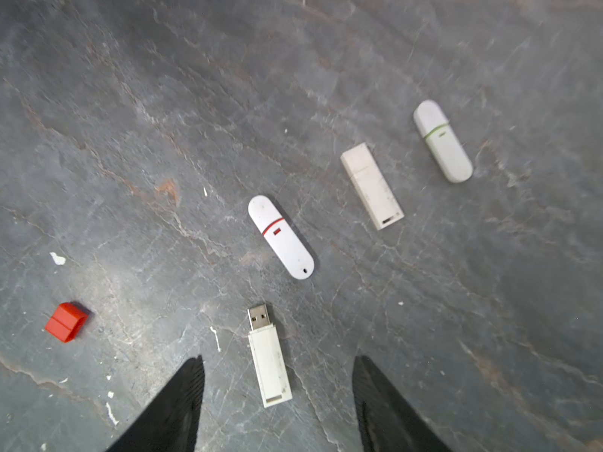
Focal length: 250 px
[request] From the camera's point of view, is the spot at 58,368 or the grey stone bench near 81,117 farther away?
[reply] grey stone bench near 81,117
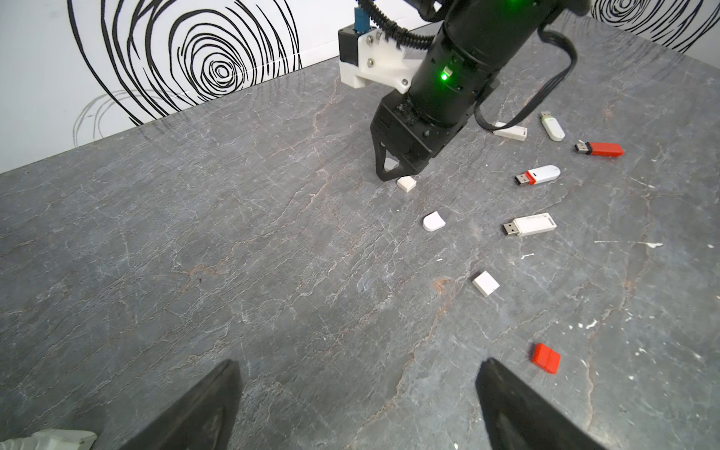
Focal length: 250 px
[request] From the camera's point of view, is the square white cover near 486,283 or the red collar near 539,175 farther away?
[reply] red collar
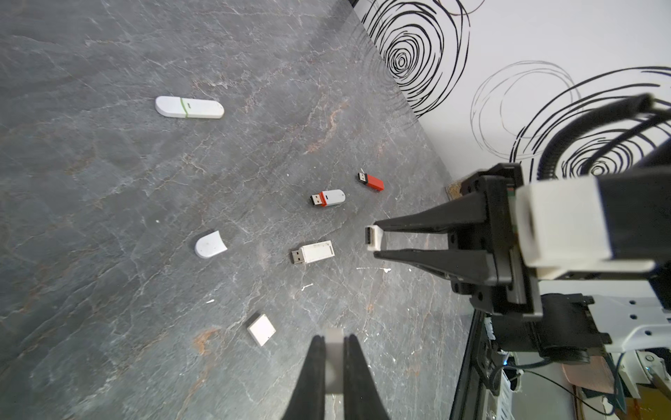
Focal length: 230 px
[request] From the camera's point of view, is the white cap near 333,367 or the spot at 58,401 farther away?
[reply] spot at 58,401
